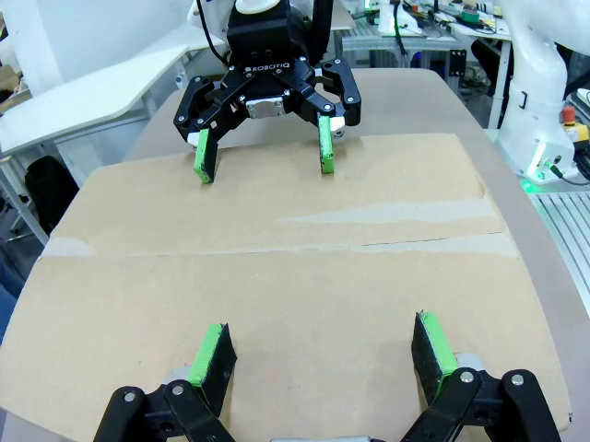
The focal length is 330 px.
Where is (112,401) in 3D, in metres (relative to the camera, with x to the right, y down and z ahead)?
(-0.056, 0.054, 0.083)

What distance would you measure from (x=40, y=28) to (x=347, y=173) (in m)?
1.690

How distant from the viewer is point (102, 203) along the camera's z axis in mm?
254

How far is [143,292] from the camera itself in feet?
0.608

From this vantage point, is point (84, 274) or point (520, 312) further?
point (84, 274)

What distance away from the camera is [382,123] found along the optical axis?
18.83 inches

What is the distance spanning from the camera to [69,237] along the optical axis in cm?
23.0

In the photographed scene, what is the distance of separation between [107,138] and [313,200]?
167.0cm

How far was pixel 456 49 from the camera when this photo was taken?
1296mm

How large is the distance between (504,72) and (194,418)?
1889mm

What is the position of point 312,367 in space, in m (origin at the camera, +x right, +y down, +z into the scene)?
(0.008, 0.063, 0.140)

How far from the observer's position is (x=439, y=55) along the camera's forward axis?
5.544 ft

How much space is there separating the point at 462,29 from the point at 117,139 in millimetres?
1820

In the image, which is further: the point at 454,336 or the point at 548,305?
the point at 548,305

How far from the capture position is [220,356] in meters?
0.121

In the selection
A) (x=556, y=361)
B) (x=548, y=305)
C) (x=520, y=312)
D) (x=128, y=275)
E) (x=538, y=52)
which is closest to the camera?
(x=556, y=361)

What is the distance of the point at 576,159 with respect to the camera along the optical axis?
56.4 cm

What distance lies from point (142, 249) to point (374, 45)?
4.987 ft

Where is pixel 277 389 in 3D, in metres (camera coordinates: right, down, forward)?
(-0.007, 0.071, 0.134)

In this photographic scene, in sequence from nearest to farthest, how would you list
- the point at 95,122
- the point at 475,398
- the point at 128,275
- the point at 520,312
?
the point at 475,398 → the point at 520,312 → the point at 128,275 → the point at 95,122

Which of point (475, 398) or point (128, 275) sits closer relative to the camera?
point (475, 398)

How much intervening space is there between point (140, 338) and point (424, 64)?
6.730 feet

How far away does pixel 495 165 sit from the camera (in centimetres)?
39.0
